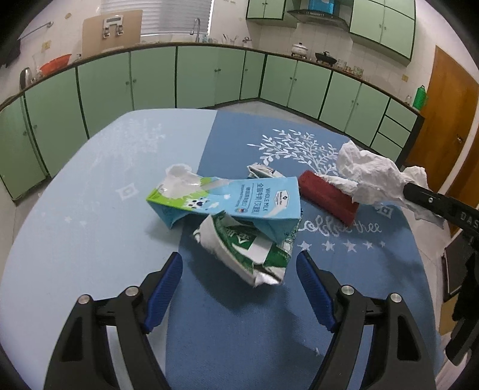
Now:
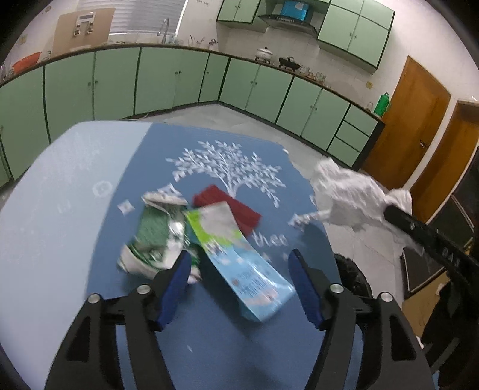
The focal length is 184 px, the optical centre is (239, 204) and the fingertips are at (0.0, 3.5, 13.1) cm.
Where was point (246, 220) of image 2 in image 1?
[348, 205]
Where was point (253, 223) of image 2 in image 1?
[354, 209]
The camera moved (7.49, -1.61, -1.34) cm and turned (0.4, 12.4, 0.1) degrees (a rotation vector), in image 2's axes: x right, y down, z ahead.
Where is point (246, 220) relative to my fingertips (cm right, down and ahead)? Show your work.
Match in image 1: (348, 205)
Lens distortion: too large to triangulate
Depth by eye ≈ 22.3 cm
Right of the camera = (x − centre x) × depth ÷ focal length = (246 − 239) × 22.3 ÷ 184 = 0.8 cm
Down from the camera = (y − centre y) × depth ÷ focal length = (220 − 204) × 22.3 ÷ 184 = 1.9 cm
From the fingertips = (right, down, depth) − fingertips = (0.8, 1.9, 22.3) − (0.0, 3.5, 13.1) = (0.8, -1.6, 9.2) cm
Between the fingers? no
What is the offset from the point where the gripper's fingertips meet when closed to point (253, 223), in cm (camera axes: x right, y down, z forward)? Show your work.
Match in image 1: (354, 209)
Lens distortion: too large to triangulate
Depth by eye ≈ 22.3 cm
Right of the camera = (x − centre x) × depth ÷ focal length = (253 − 239) × 22.3 ÷ 184 = 1.7 cm
Down from the camera = (y − centre y) × depth ÷ focal length = (223 − 204) × 22.3 ÷ 184 = 2.3 cm
From the fingertips = (right, down, depth) − fingertips = (1.7, 2.3, 22.3) − (0.0, 3.5, 13.1) = (1.7, -1.2, 9.2) cm
Between the fingers? no
